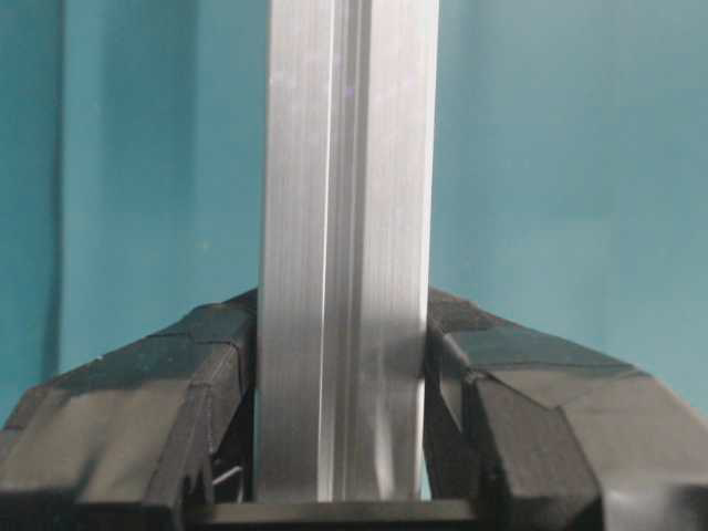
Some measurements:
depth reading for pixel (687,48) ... 44.9 cm
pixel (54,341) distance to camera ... 44.3 cm
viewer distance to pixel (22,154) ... 43.1 cm
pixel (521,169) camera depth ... 44.8 cm
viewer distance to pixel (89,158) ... 44.4 cm
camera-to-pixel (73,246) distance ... 44.4 cm
